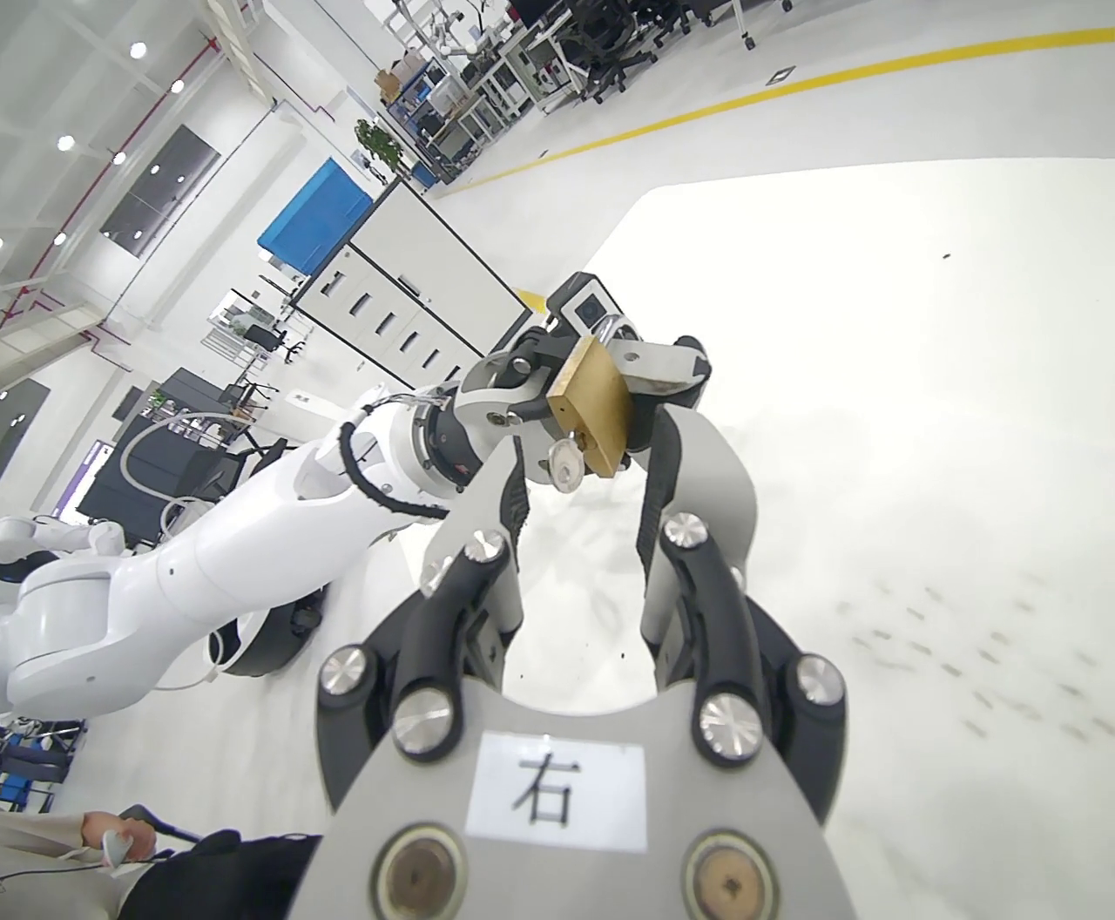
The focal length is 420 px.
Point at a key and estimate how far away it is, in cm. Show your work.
Location: (565, 463)
Endpoints: (559, 440), (572, 492)
Size in the image = √((572 - 559)² + (492 - 440)²) = 54 px
Actual size ≈ 1.9 cm
Distance from the camera = focal length · actual size / size in the image = 420 · 1.9 / 54 = 14.8 cm
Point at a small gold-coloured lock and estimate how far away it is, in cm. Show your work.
Location: (591, 404)
Endpoints: (567, 358), (621, 458)
Size in the image = √((621 - 567)² + (458 - 358)²) = 114 px
Actual size ≈ 4.4 cm
Distance from the camera = focal length · actual size / size in the image = 420 · 4.4 / 114 = 16.2 cm
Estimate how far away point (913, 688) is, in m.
0.179
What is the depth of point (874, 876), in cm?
15.5
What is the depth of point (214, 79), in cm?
457.5
